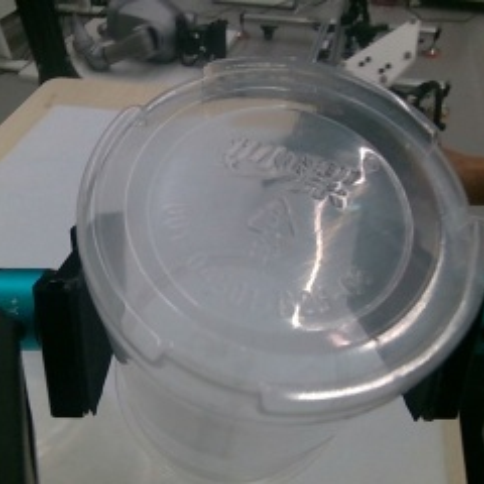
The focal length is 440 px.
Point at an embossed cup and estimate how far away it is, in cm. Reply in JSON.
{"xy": [281, 238], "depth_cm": 7.9}
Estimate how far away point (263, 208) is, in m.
0.082
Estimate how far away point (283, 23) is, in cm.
221.2
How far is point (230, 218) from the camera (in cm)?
8.1
